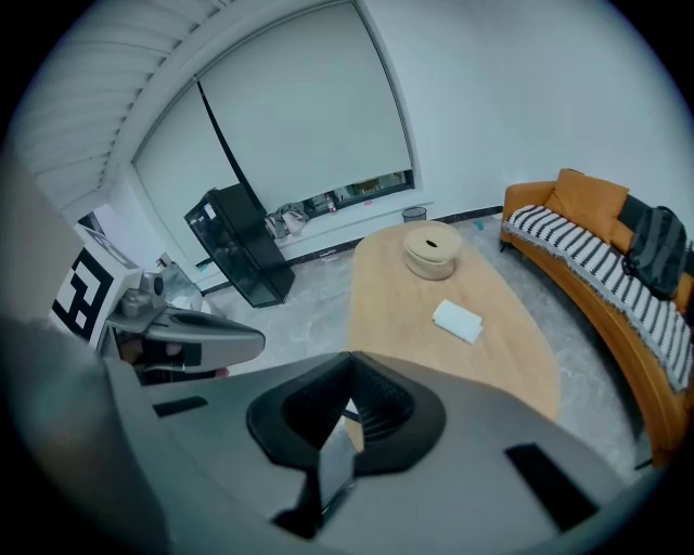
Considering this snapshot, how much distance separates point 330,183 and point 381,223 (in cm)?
64.0

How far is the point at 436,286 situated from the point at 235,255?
132.6 centimetres

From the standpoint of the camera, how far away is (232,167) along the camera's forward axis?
1339mm

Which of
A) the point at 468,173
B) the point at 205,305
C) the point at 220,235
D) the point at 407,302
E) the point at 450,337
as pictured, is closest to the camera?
the point at 450,337

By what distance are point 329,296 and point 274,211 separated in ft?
3.638

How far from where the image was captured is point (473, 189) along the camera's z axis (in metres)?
1.250

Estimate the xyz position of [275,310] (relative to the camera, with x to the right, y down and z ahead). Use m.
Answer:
(-0.665, 0.318, 1.341)

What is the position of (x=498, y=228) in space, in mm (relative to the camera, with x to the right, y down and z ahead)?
(1398, -442, 1218)

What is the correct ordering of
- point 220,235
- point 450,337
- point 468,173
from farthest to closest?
point 468,173 > point 220,235 > point 450,337

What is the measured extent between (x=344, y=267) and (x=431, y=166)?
1201 millimetres

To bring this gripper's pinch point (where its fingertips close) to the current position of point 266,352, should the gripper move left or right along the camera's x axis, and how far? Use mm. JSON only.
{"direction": "left", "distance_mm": 598}

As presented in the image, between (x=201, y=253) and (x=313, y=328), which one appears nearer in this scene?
(x=313, y=328)

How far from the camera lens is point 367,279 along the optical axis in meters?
0.600

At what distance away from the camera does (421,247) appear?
49.8cm

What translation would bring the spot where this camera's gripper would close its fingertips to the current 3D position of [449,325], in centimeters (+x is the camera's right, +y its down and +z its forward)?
(23.7, 6.8, 23.7)

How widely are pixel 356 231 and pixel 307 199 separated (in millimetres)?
680

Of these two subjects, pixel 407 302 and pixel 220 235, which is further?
pixel 220 235

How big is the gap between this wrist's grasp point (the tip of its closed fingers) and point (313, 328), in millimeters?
1034

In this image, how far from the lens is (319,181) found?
57.83 inches

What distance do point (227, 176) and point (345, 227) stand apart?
1459mm

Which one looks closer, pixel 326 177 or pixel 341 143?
pixel 341 143

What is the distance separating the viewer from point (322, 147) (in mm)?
1272

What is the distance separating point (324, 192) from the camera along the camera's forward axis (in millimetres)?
1535

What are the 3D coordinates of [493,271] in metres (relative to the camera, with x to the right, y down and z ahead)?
(0.454, -0.009, 0.425)

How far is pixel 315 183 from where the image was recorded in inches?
58.34

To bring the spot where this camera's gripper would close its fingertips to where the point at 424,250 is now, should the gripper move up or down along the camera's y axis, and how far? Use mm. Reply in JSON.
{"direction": "up", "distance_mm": 126}

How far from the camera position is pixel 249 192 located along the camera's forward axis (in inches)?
60.79
